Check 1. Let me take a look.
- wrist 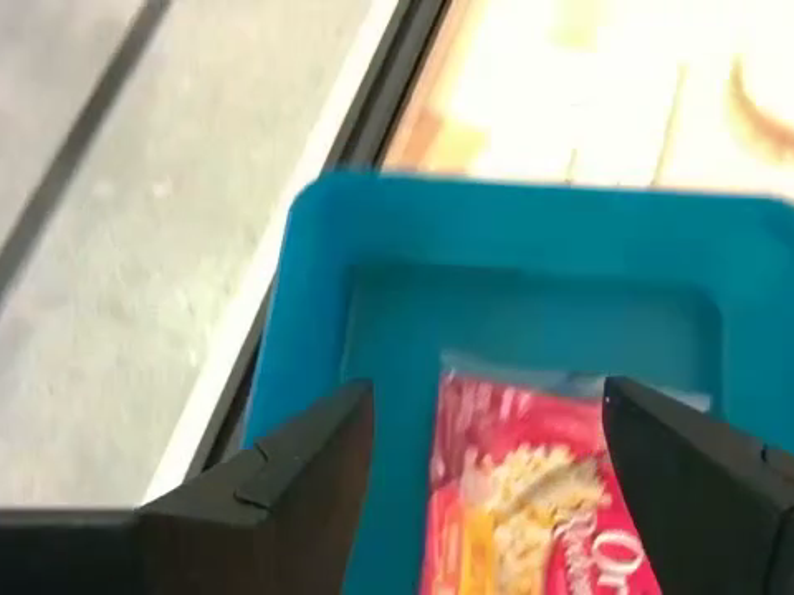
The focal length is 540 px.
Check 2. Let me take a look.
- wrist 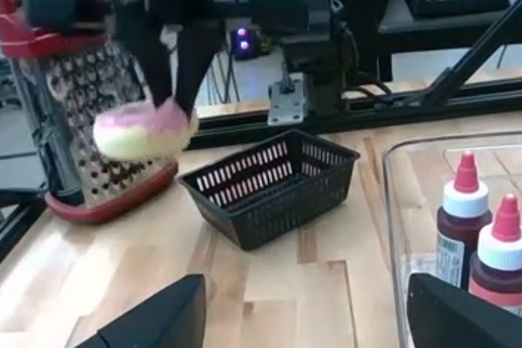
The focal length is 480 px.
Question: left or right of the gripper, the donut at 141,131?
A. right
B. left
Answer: B. left

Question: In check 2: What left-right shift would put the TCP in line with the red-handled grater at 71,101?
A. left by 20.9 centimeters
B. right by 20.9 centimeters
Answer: A. left by 20.9 centimeters

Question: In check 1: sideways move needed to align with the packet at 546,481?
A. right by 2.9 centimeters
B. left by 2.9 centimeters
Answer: A. right by 2.9 centimeters

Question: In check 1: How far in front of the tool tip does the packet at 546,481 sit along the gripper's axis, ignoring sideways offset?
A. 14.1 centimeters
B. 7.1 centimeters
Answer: B. 7.1 centimeters

